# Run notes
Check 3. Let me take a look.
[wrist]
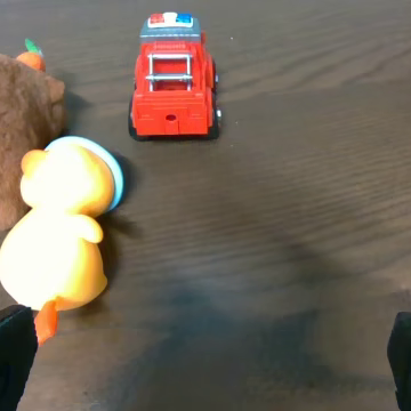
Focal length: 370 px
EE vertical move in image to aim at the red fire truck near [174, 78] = up
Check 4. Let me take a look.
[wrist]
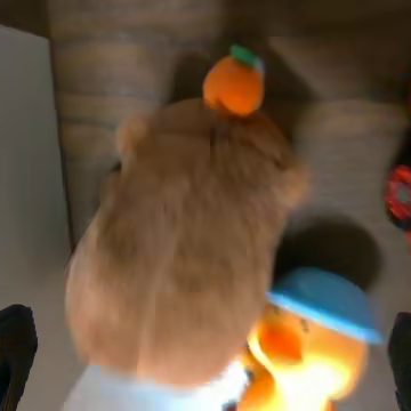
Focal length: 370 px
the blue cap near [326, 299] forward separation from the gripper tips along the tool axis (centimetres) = 5
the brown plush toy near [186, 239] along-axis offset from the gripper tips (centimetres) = 3
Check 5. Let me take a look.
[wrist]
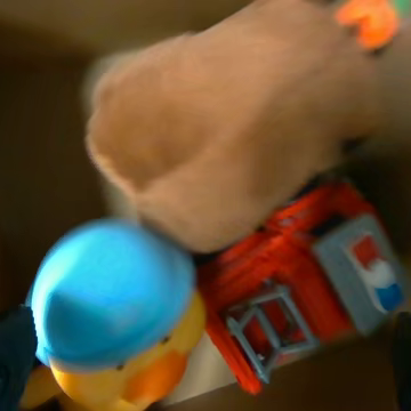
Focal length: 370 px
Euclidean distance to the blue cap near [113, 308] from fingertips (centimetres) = 4
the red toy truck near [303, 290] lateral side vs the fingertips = right
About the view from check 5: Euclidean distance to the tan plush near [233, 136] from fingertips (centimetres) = 6
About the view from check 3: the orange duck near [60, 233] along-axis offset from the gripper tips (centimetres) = 9
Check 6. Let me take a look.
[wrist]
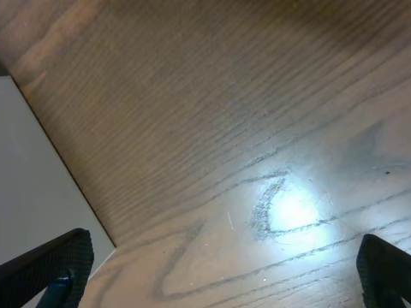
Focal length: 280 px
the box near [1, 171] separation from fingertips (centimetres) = 20
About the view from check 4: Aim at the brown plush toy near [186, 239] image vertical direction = up
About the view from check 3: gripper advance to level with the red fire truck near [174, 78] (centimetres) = 17
